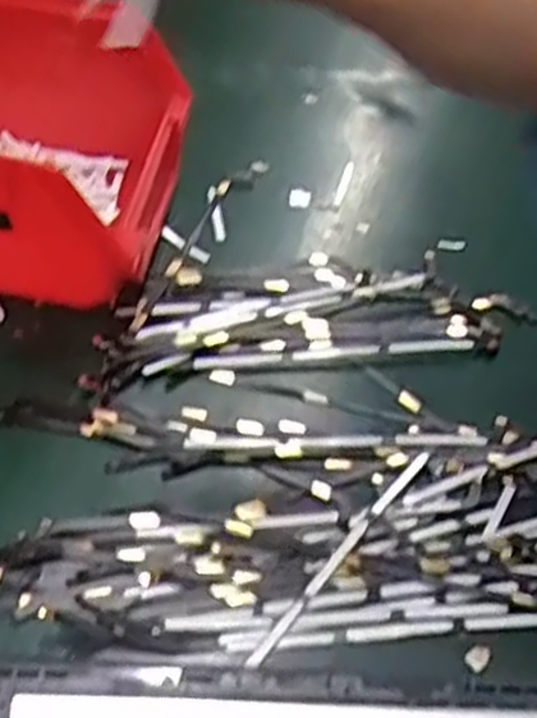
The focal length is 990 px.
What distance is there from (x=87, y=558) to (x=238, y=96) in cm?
27.1

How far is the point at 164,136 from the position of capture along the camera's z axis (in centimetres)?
38.9

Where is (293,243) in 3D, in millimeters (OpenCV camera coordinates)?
(10, -47, 407)

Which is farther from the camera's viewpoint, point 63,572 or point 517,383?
point 517,383

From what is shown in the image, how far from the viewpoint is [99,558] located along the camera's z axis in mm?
298

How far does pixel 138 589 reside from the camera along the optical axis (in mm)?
293

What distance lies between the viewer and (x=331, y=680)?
211mm

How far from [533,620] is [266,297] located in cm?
15.0

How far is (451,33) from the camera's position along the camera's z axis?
237mm

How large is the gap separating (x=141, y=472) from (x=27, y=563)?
5.0 cm

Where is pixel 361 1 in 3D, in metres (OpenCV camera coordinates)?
(0.022, -0.084, 0.238)

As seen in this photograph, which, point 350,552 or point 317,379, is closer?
point 350,552

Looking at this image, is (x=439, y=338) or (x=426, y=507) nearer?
(x=426, y=507)

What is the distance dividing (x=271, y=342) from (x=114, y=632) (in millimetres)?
128

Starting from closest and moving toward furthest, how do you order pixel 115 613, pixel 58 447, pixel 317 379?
1. pixel 115 613
2. pixel 58 447
3. pixel 317 379

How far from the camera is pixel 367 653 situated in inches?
11.50

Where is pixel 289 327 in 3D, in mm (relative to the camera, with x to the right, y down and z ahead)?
(8, -12, 370)

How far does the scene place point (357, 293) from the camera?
38.9 cm

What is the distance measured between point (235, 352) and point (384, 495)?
0.249 ft

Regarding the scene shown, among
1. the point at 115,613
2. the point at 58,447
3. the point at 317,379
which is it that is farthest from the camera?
the point at 317,379

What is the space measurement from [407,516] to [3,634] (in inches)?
5.11

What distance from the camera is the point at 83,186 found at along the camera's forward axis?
411 mm

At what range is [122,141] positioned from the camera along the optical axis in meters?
0.41
